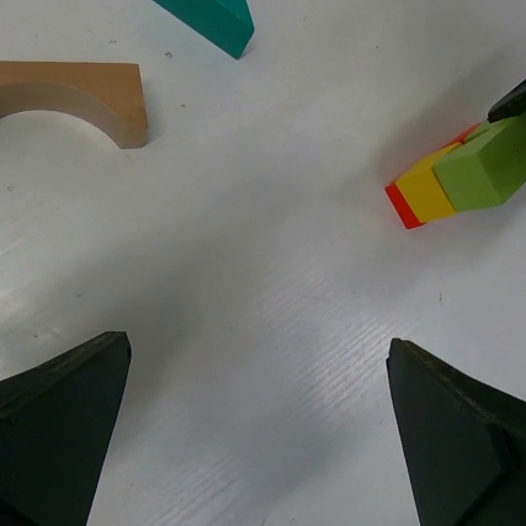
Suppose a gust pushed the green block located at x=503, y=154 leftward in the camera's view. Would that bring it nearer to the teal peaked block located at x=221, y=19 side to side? yes
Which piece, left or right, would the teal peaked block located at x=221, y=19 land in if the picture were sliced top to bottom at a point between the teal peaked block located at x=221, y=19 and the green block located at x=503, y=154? left
